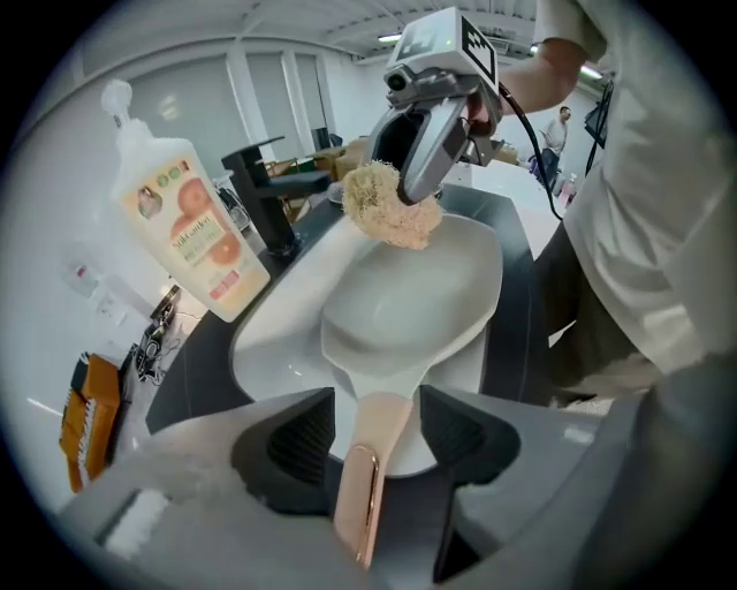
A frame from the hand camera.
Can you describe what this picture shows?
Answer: A fisheye view shows one gripper holding a pale pan by its handle over a white sink while another gripper, held by a person, brings a scrubber to it.
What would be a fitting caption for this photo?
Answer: Washing a pan with robotic grippers
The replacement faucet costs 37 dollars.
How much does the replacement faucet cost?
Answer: 37 dollars
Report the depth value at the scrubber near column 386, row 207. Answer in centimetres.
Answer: Roughly 12.0 cm.
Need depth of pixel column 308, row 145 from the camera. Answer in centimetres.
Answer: Estimated at 242.3 cm.
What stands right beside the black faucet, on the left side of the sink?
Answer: A pump bottle with orange fruit on its label is next to the faucet.
